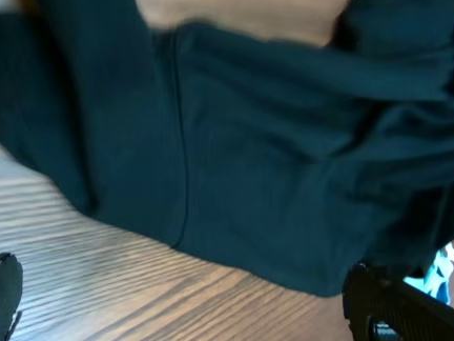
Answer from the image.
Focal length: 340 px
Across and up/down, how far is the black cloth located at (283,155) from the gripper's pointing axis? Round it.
right 0.07 metres, down 0.04 metres

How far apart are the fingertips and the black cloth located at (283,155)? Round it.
~0.17 metres

